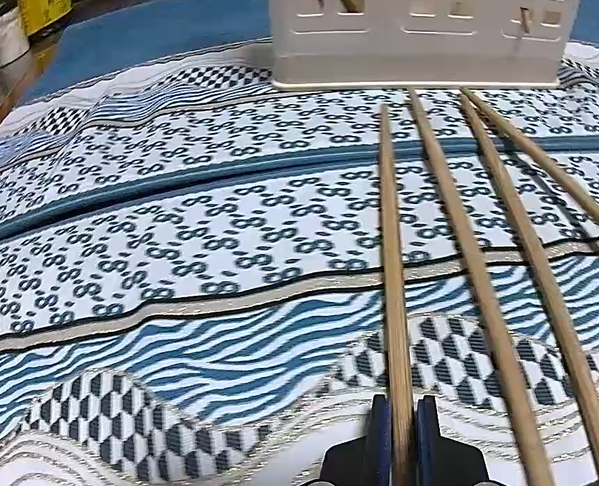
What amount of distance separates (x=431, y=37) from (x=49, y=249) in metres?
0.230

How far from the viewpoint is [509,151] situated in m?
0.200

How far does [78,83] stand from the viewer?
31.9 cm

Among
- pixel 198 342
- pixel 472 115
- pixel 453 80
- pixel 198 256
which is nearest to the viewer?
pixel 198 342

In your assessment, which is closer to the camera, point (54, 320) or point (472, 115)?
point (54, 320)

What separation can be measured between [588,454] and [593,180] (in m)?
0.145

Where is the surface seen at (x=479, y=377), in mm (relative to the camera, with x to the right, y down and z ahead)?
(57, 43, 125)

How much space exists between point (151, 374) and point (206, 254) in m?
0.053

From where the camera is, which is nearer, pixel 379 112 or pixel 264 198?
pixel 264 198

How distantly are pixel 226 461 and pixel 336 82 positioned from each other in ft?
0.691

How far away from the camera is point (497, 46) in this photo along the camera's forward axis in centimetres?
22.1

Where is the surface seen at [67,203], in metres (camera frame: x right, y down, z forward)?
(-0.125, -0.025, 0.204)

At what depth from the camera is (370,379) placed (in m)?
0.130

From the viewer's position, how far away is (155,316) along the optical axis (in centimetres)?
15.5

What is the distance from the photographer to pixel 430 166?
0.192 m

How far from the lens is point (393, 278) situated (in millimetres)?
149

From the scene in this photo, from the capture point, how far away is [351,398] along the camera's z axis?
12.6 cm

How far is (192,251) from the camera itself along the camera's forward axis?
174mm

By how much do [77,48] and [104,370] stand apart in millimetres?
383

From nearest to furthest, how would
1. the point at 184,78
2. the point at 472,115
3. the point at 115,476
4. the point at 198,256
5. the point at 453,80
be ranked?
the point at 115,476 → the point at 198,256 → the point at 472,115 → the point at 453,80 → the point at 184,78

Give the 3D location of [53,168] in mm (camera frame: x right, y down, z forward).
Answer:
(-154, -49, 231)

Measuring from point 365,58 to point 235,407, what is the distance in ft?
0.652

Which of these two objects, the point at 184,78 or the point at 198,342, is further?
the point at 184,78
